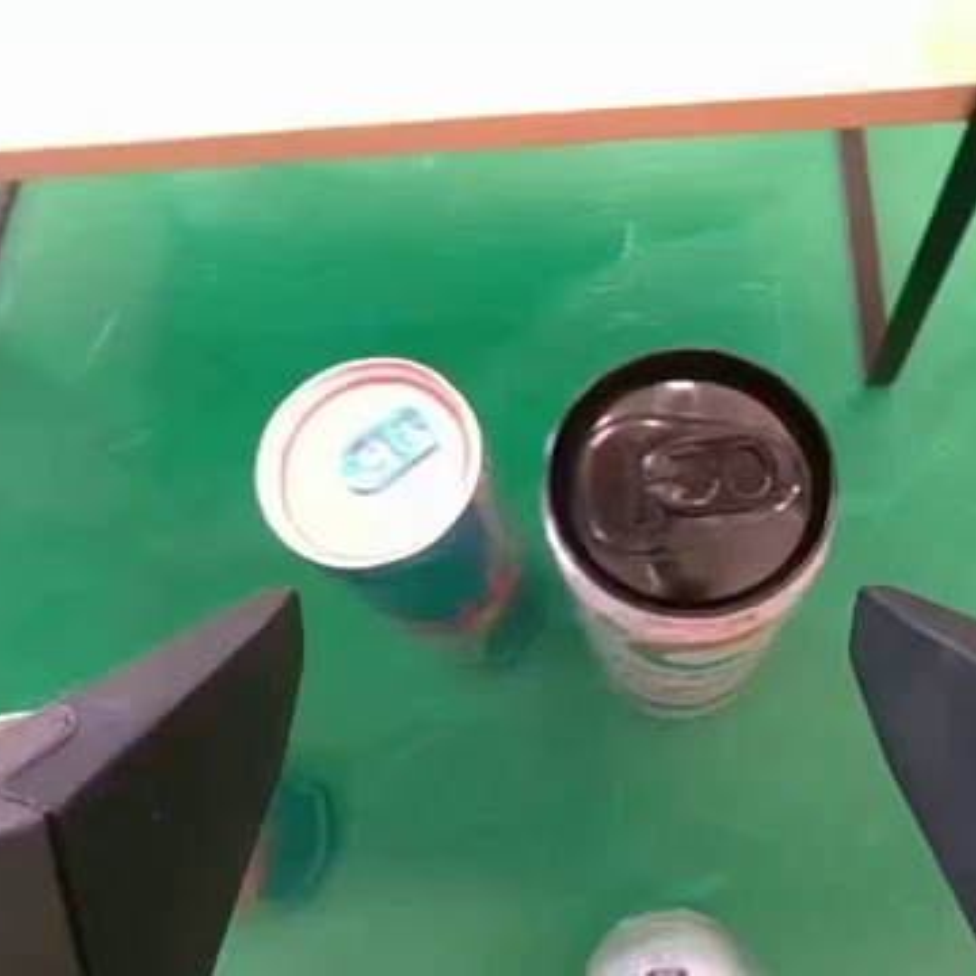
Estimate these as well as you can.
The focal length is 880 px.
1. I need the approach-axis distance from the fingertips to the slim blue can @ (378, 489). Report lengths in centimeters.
9.1 centimeters.
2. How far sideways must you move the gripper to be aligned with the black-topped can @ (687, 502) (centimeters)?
2.1 centimeters right.
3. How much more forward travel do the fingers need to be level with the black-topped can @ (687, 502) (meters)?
0.059 meters.
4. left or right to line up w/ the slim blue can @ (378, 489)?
Left.
